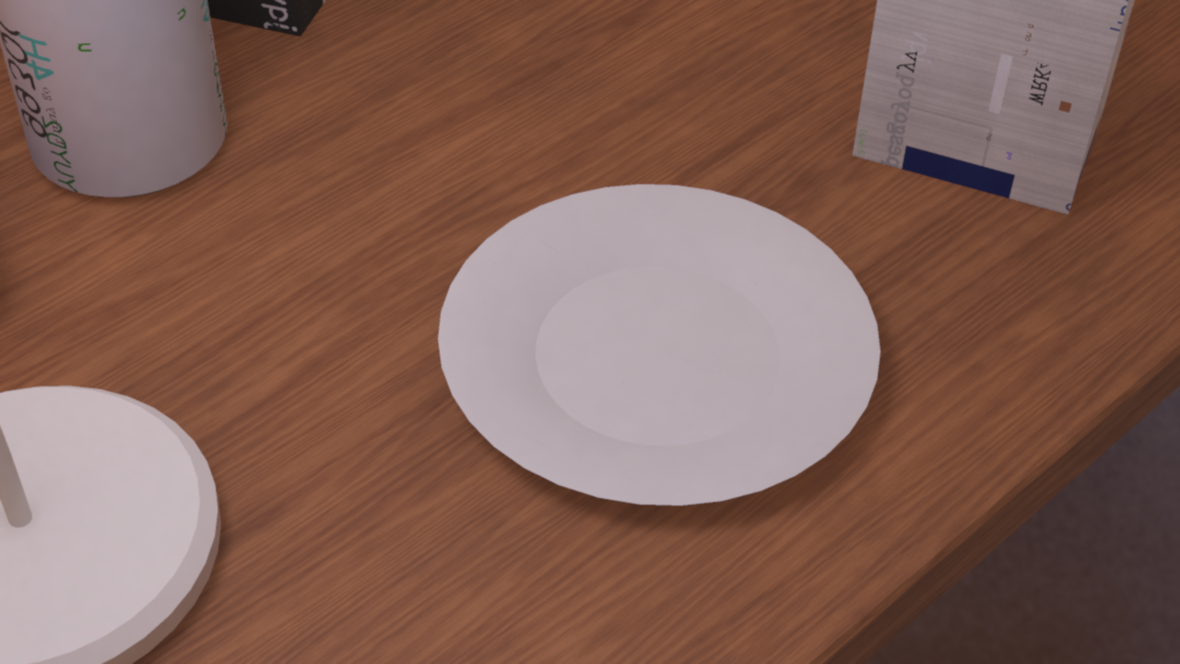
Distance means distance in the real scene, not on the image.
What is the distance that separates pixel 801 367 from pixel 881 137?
0.410 feet

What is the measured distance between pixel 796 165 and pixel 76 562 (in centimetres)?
32.1

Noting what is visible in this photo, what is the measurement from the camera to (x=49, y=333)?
0.653m

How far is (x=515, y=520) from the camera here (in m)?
0.599

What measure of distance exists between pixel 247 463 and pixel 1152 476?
130.3cm

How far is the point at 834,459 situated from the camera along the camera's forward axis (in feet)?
2.032

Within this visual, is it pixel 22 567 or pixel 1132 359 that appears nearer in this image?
pixel 22 567

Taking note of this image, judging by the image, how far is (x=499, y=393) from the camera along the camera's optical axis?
0.622 meters

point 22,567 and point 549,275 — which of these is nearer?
point 22,567

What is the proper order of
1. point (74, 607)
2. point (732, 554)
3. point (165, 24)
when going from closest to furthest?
1. point (74, 607)
2. point (732, 554)
3. point (165, 24)

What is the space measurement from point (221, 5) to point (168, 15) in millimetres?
127

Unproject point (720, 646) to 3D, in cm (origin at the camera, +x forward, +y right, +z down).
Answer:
(56.6, 4.1, 9.8)

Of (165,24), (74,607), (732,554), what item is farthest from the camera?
(165,24)

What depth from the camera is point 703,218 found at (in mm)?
684

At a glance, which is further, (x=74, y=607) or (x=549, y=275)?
(x=549, y=275)

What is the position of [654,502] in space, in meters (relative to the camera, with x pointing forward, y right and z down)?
(0.587, 0.021, 0.055)

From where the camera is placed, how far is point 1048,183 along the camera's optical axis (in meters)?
0.699

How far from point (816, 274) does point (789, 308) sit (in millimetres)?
17

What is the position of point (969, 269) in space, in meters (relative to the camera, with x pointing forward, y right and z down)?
(0.685, 0.143, -0.023)

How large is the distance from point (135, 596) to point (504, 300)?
0.173 meters

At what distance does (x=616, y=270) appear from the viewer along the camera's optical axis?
675 mm

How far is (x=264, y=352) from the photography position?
0.649 meters

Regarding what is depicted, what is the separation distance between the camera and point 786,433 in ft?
2.008
